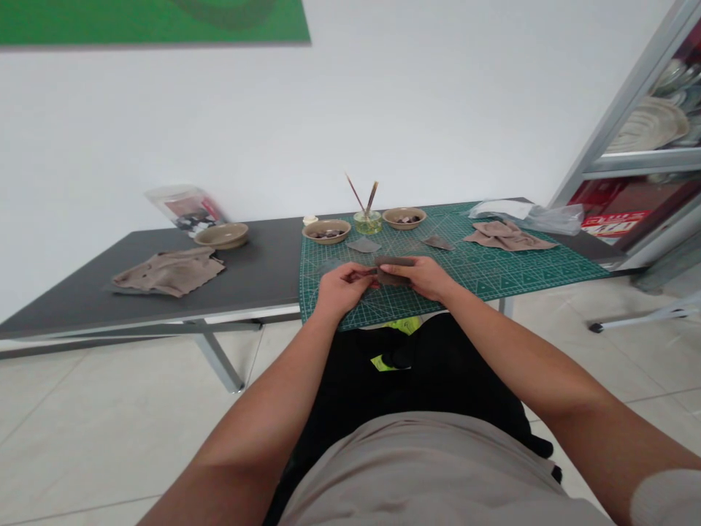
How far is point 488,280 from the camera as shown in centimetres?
39.9

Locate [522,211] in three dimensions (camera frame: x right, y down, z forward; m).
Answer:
(0.447, -0.179, 0.524)

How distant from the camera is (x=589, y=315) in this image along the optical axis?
104.2cm

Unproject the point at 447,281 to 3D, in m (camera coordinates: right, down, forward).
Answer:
(0.156, 0.041, 0.345)

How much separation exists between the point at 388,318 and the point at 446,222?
0.393 m

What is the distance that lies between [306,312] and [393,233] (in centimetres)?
32.7

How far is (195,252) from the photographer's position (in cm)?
61.2

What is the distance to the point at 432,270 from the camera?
0.360 meters

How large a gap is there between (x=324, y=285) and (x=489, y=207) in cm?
52.2

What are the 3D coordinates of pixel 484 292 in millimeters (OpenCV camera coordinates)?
(246, 71, 382)

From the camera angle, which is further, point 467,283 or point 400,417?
point 467,283

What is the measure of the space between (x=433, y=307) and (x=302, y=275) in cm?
26.8

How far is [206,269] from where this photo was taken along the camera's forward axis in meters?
0.541

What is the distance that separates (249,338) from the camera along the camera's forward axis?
1.218 m

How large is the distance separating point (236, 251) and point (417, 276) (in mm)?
472

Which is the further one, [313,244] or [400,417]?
[313,244]

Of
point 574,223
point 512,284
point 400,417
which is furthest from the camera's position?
point 574,223

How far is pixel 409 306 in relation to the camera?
394 millimetres

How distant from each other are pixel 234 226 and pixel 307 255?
22.4cm

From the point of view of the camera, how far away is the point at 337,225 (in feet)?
1.867

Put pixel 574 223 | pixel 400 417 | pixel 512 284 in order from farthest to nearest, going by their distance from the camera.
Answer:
pixel 574 223 > pixel 512 284 > pixel 400 417

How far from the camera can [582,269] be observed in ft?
1.247

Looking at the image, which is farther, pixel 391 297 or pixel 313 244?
pixel 313 244
